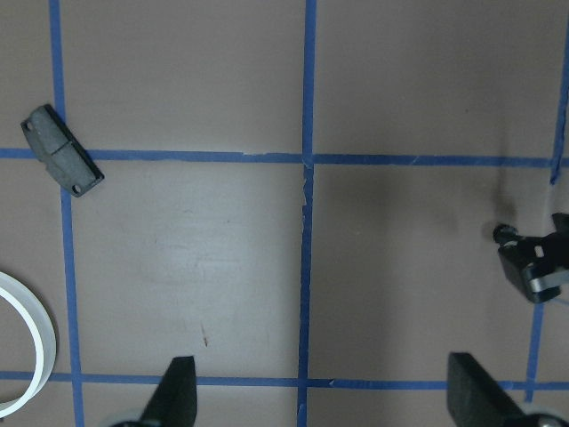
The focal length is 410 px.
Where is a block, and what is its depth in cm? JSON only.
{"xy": [60, 152], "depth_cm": 39.3}
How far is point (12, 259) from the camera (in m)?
0.421
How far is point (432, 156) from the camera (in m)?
0.403
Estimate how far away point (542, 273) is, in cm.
30.9
